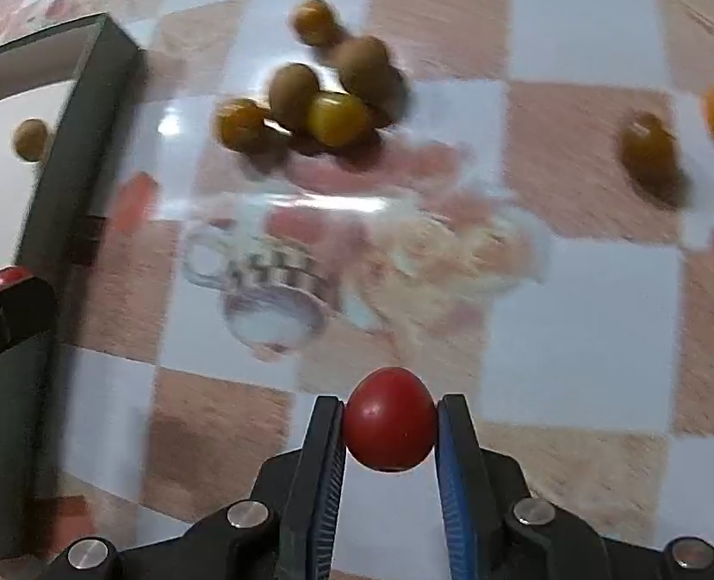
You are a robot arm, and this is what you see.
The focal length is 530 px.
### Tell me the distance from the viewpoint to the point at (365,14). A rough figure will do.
22 cm

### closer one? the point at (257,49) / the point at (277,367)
the point at (277,367)

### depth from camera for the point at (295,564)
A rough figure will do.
7 cm

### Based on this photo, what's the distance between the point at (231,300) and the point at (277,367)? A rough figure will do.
3 cm

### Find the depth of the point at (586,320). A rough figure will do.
16 cm

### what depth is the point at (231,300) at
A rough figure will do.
21 cm

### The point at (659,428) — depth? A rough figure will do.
15 cm

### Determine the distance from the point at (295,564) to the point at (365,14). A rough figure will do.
22 cm

